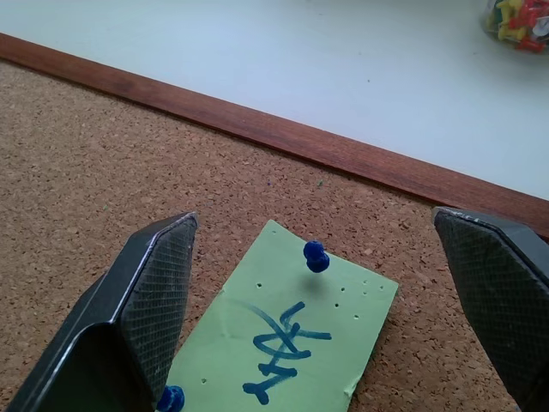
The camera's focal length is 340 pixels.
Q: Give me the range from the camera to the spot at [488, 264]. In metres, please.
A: Around 0.075 metres.
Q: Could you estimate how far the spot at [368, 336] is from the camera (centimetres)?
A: 10.8 centimetres from the camera.
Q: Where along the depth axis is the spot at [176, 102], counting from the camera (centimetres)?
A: I'd say 17.4 centimetres.
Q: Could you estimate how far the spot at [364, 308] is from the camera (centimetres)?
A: Close to 11.3 centimetres.
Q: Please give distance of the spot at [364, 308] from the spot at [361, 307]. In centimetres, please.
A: It comes to 0.1 centimetres.
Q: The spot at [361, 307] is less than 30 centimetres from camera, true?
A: Yes.
